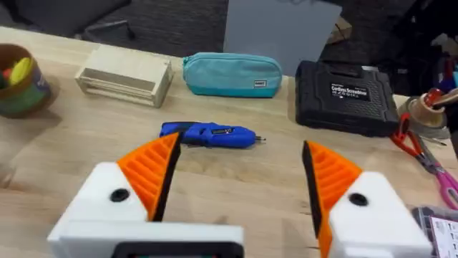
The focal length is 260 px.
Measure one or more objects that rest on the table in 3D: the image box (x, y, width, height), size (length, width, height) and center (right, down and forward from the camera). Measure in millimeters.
- blue cordless screwdriver: [160, 122, 105, 26]; [211, 45, 45]; [-39, 19, 566] mm
- black plastic tool case: [296, 61, 103, 76]; [225, 150, 65]; [267, -69, 628] mm
- wooden box: [75, 45, 97, 63]; [195, 120, 53]; [-239, -125, 629] mm
- teal pencil case: [183, 52, 99, 45]; [233, 54, 95]; [9, -121, 622] mm

